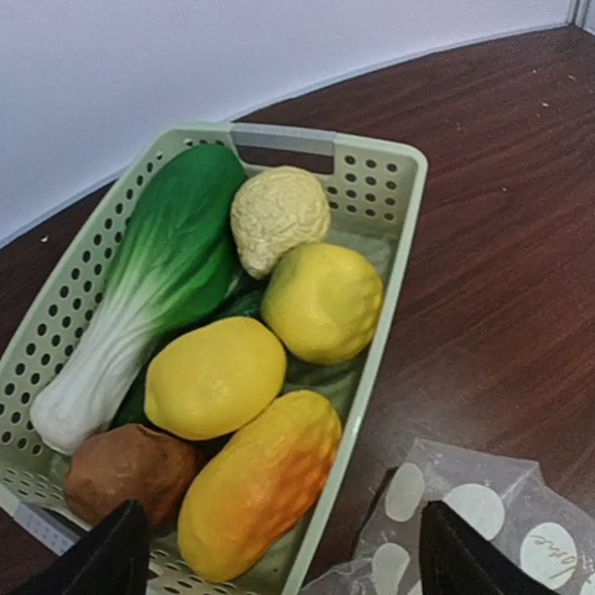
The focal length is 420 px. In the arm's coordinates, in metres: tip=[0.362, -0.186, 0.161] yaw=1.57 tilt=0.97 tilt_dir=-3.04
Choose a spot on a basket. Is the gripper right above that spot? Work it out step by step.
Basket: pixel (374, 182)
Spot straight below the gripper: (311, 529)
Gap right in the picture: about 0.049 m
Gap up in the picture: about 0.215 m
Picture right, in the arm's axes = (cos(yaw), sin(yaw)) = (cos(1.57), sin(1.57)) = (0.001, 1.000)
Picture up, in the arm's axes = (-sin(yaw), cos(yaw)) = (-1.000, 0.001)
Move = gap right * picture right + gap up * picture up = 0.049 * (0.001, 1.000) + 0.215 * (-1.000, 0.001) = (-0.215, 0.049) m
Goal = tip + move = (0.362, -0.186) + (-0.215, 0.049) = (0.147, -0.137) m
Distance to move = sqrt((-0.215)^2 + 0.049^2) = 0.221 m
Lined up (within 0.02 m)? 0.221 >= 0.02, so no
